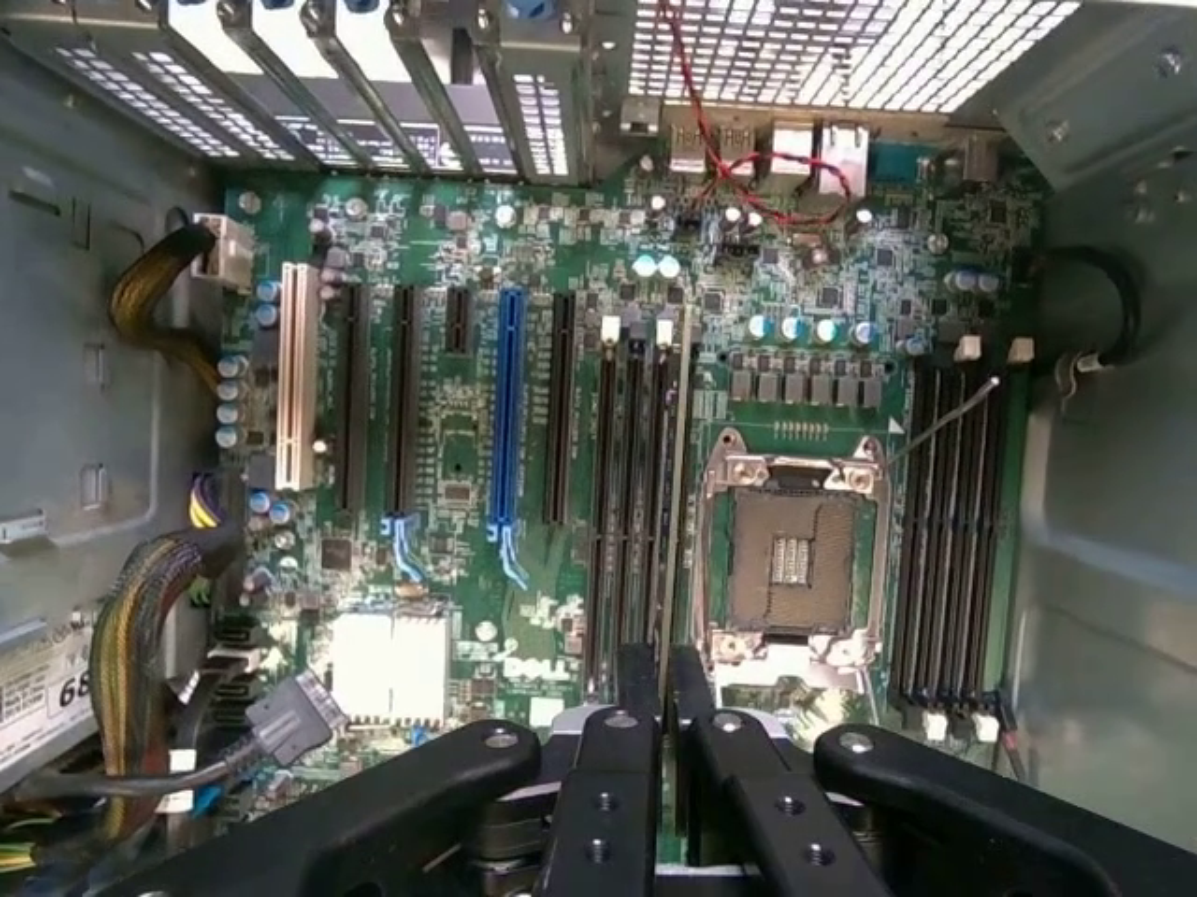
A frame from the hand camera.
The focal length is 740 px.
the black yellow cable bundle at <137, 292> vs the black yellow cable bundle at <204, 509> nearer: the black yellow cable bundle at <137, 292>
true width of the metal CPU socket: 1.9 in
